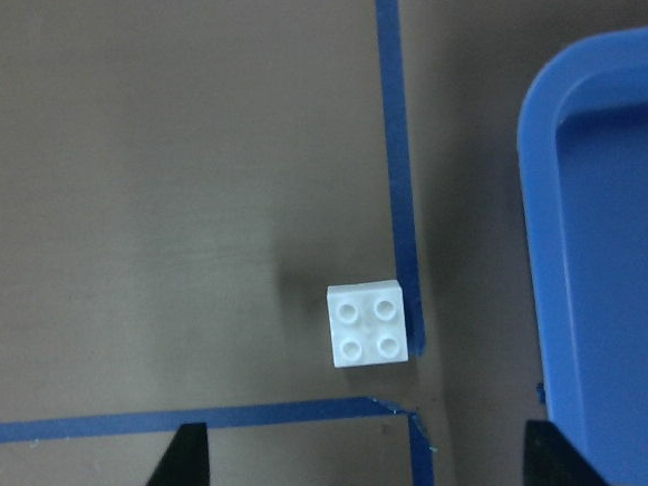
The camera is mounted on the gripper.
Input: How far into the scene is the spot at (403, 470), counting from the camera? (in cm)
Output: 24.6
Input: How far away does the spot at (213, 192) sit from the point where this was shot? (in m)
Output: 0.237
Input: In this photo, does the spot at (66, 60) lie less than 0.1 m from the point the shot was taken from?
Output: no
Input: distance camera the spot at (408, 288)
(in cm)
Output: 23.7
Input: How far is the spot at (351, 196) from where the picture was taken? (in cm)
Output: 23.4
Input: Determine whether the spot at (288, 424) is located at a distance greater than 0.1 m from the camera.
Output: yes
